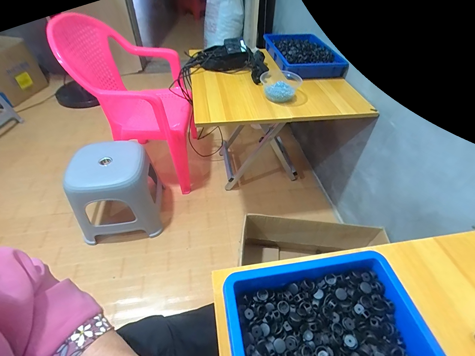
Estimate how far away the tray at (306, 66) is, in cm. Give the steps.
Edges: (263, 35), (344, 78)
Real span ≈ 39.1 cm
Apparent span = sqrt((344 - 263)^2 + (78 - 35)^2) = 92 px
Focal length ≈ 240 px
Depth = focal length * real span / apparent span = 240 * 39.1 / 92 = 102.0 cm
